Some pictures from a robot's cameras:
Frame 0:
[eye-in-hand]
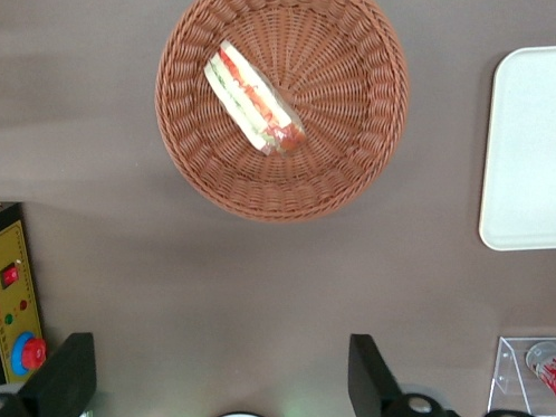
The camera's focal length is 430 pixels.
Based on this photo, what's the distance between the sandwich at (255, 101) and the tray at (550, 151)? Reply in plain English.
Straight line: 40 cm.
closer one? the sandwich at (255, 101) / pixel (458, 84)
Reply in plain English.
Should be the sandwich at (255, 101).
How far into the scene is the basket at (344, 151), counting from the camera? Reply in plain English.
Looks like 56 cm.
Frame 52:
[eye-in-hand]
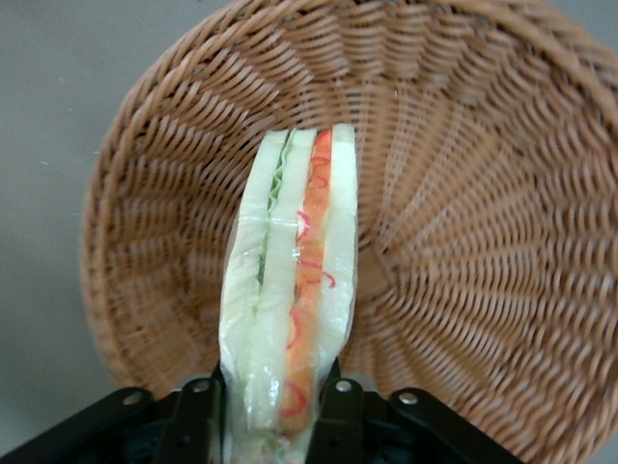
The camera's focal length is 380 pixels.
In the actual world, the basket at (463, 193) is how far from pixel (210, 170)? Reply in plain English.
That's roughly 15 cm.
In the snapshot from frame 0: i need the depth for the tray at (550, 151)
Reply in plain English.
58 cm.
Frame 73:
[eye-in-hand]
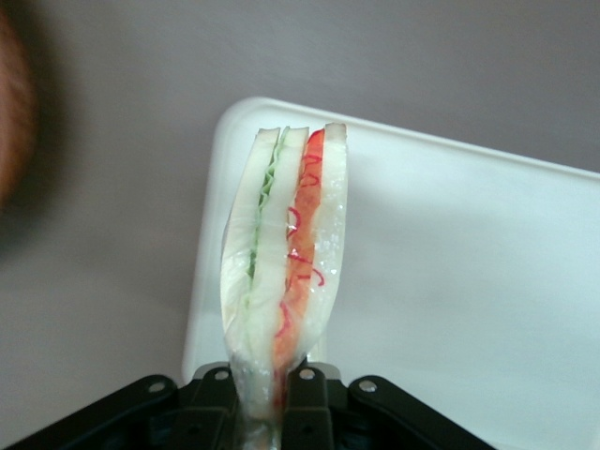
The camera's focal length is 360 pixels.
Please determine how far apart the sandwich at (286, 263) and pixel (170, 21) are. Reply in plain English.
Somewhere around 21 cm.
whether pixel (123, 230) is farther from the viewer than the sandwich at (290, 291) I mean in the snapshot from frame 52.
Yes.
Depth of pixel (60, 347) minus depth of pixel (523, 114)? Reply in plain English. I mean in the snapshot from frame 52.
About 8 cm further away.
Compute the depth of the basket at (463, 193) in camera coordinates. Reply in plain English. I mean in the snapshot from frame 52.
Looks like 21 cm.
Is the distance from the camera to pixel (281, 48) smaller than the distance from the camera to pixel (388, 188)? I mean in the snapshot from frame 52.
Yes.
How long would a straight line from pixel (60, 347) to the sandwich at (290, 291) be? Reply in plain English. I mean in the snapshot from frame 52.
My estimate is 22 cm.
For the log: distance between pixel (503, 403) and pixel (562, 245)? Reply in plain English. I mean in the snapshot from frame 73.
approx 15 cm
